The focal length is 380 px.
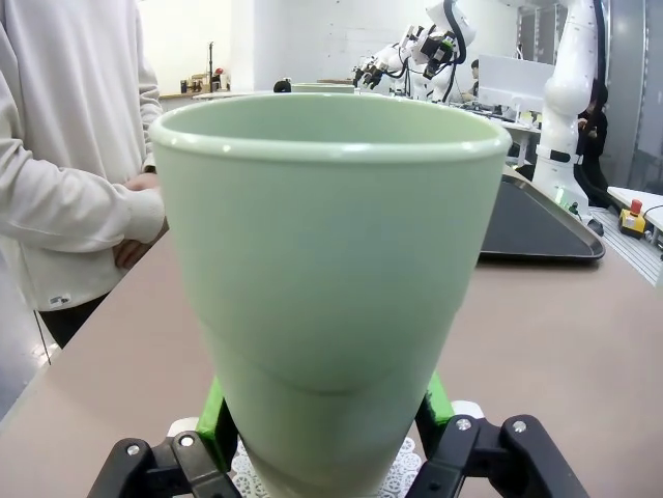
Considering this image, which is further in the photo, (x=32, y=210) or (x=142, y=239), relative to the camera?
(x=142, y=239)

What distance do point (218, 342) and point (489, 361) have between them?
236mm

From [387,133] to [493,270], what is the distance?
32.8 cm

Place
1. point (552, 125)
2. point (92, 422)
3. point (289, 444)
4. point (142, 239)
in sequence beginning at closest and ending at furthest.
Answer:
point (289, 444) → point (92, 422) → point (142, 239) → point (552, 125)

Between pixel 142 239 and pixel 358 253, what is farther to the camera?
pixel 142 239

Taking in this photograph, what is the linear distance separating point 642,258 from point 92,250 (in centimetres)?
112.0

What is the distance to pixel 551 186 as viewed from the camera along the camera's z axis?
81.9cm

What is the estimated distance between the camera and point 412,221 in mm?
63

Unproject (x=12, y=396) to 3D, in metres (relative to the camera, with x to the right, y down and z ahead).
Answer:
(-1.238, 0.552, 1.043)

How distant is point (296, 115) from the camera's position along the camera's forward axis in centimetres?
11.0

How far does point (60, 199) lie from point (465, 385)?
0.449 meters

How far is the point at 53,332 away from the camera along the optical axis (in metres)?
0.487

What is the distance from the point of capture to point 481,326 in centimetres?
29.6

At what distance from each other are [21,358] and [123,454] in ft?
5.761

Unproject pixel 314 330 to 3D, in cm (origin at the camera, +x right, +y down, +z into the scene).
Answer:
(-0.2, 1.4, 7.1)

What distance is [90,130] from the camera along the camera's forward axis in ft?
1.349

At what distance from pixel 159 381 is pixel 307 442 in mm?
175

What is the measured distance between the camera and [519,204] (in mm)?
588

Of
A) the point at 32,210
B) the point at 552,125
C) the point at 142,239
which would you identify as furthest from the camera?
the point at 552,125

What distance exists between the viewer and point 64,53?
13.69 inches

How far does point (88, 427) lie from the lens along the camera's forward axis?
18.2cm

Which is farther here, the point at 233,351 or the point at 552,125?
the point at 552,125

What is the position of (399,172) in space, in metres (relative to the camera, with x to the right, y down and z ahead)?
(0.012, -0.014, 0.059)
